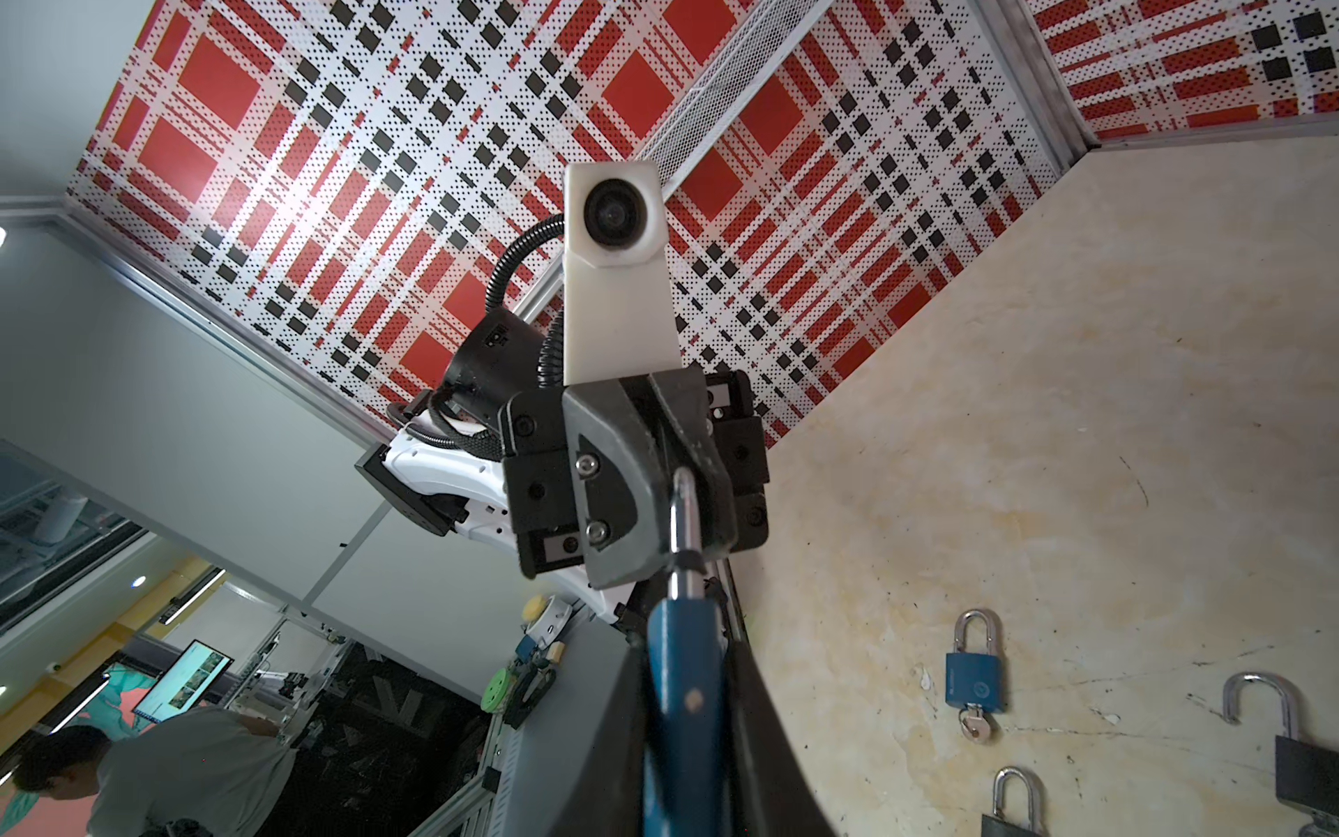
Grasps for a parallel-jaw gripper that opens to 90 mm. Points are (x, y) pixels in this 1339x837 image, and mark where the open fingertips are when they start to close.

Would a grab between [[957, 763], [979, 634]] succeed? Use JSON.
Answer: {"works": true}

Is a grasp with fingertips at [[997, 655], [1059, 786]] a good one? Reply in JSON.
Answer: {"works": false, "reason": "slips"}

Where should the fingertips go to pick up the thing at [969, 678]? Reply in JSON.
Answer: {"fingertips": [[939, 690], [1022, 700]]}

